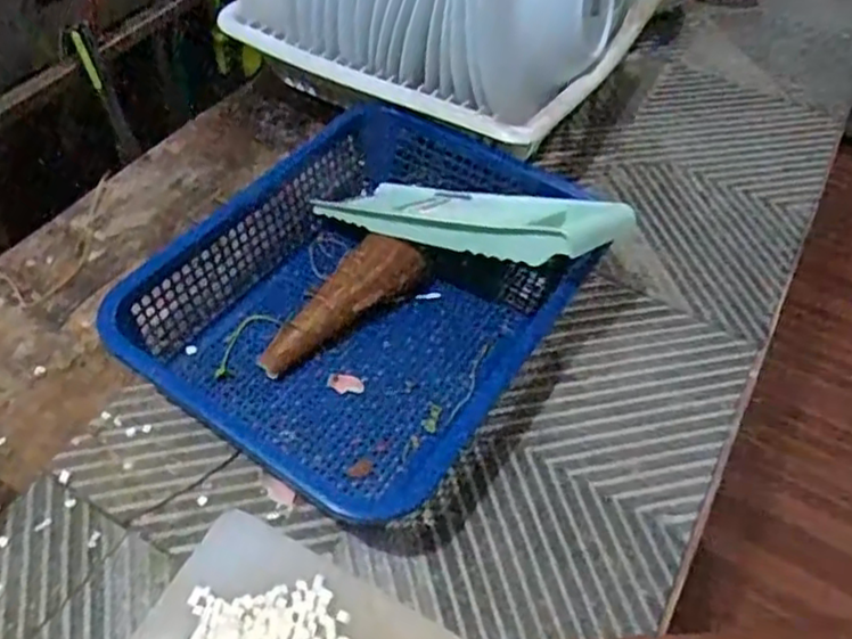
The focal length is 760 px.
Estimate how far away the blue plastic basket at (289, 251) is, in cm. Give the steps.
Opposite edges: (473, 139), (247, 454)
Actual span ≈ 30.8 cm
Apparent span = sqrt((473 - 247)^2 + (454 - 139)^2) = 388 px
Distance from the camera = focal length * actual span / apparent span = 760 * 30.8 / 388 = 60.3 cm
